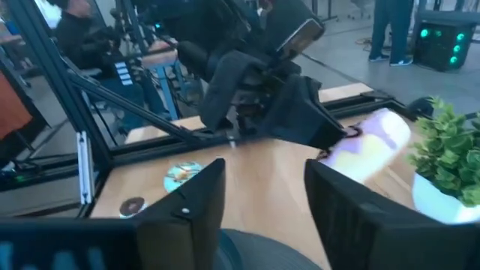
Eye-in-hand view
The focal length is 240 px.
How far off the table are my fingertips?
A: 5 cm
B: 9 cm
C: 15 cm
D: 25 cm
D
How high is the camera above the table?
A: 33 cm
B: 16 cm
A
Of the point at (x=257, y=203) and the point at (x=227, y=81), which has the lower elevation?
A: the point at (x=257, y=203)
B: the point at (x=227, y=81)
A
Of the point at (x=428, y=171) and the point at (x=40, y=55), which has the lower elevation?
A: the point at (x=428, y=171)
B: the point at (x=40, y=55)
A
